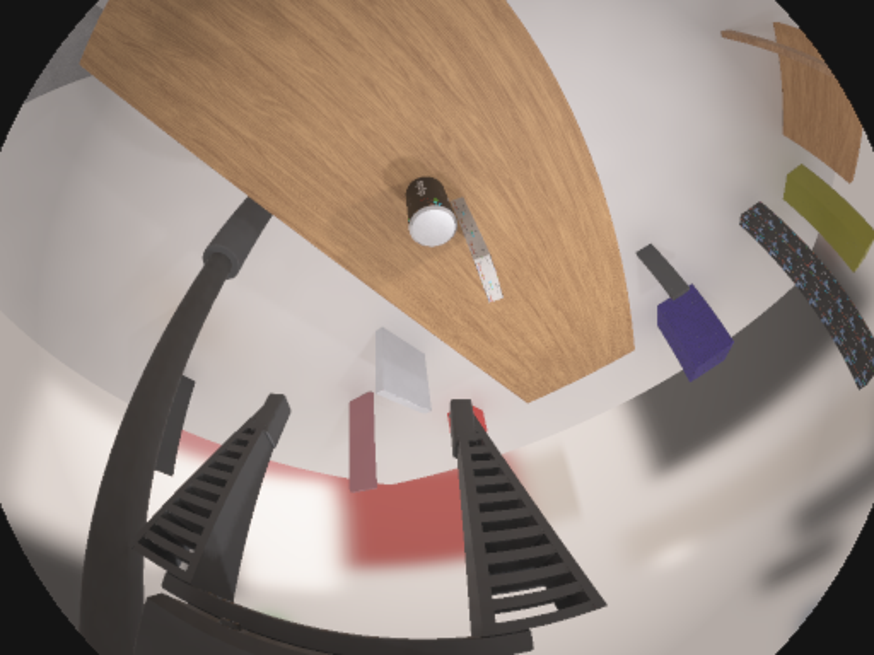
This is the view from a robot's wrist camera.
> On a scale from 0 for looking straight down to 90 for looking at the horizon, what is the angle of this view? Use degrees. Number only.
50
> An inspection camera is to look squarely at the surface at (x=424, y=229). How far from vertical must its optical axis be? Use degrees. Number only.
1
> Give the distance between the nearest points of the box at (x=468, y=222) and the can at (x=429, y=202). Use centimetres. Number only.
1.4
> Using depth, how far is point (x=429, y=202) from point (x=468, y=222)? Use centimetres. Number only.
7.7
